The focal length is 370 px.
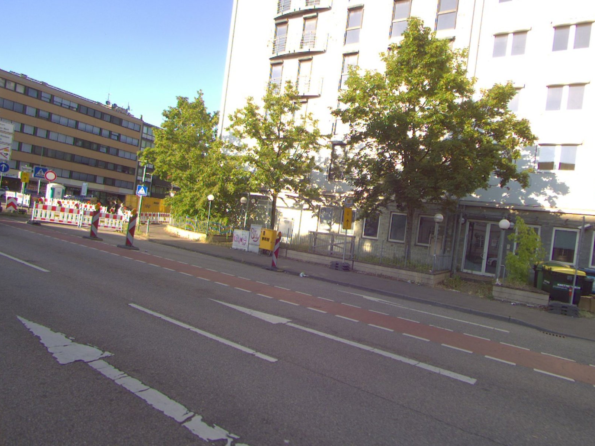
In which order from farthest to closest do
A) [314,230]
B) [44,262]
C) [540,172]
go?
1. [314,230]
2. [540,172]
3. [44,262]

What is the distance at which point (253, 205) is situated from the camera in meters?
26.5

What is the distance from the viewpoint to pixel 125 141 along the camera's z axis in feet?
244

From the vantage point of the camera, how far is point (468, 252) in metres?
18.6

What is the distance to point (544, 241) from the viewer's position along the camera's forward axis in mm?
16621

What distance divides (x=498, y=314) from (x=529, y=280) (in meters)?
6.00

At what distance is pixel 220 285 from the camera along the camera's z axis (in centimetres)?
897

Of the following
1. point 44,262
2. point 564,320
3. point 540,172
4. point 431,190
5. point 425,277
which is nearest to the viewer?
point 44,262

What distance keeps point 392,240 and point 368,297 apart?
35.2 ft

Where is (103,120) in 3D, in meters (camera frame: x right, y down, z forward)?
(-36.84, -18.79, 73.01)

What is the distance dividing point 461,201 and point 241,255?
38.2 feet

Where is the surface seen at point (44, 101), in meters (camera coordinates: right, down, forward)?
(-42.13, -19.51, 64.74)

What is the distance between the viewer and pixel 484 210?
18.2 meters

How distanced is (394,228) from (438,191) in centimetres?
628

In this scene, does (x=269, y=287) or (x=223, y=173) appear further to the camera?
(x=223, y=173)

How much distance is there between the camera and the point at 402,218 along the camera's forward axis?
2062 cm

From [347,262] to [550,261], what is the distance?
315 inches

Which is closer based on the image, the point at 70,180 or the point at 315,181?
the point at 315,181

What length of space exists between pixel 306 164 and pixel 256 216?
6.01 m

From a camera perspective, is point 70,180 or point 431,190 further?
point 70,180

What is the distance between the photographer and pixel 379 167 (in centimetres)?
1426

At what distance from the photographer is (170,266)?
11151mm

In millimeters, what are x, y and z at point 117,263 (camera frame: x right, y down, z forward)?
(-4925, 1090, 10418)
